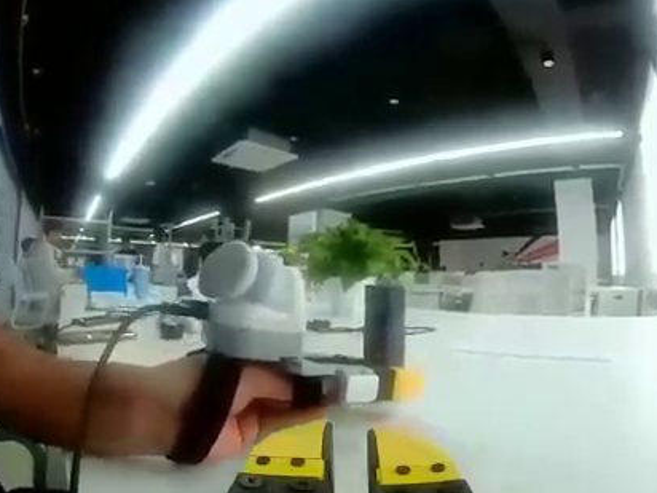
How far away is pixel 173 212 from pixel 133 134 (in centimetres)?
184.8

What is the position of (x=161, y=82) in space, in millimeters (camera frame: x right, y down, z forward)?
(-1608, -1552, 2631)

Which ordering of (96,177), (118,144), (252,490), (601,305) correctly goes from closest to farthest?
1. (252,490)
2. (601,305)
3. (118,144)
4. (96,177)

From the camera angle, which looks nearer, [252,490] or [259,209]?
[252,490]

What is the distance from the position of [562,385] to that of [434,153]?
161.34 inches

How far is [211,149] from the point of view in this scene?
420.1cm

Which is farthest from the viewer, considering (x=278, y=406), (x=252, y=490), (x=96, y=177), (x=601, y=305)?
(x=96, y=177)

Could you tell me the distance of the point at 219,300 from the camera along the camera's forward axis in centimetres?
22.0

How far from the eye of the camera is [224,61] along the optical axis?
8.428 feet

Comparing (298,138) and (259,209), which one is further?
(259,209)

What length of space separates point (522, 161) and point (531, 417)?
15.932 ft

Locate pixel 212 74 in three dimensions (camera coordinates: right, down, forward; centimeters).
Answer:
(-111.3, -161.0, 272.9)

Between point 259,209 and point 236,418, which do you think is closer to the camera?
point 236,418

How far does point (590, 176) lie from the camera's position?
3.94 meters

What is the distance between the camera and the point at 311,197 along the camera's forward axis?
5.31 metres

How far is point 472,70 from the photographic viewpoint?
8.412 feet

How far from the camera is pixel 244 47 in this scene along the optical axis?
2.41 meters

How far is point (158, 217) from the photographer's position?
5.08m

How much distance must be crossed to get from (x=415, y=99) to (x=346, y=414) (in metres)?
3.41

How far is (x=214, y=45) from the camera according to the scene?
210.5cm

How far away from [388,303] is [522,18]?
2.69 metres

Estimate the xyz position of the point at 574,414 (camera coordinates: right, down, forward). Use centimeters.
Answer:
(21.1, 14.5, 20.6)

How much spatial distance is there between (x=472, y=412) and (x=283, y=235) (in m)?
5.10
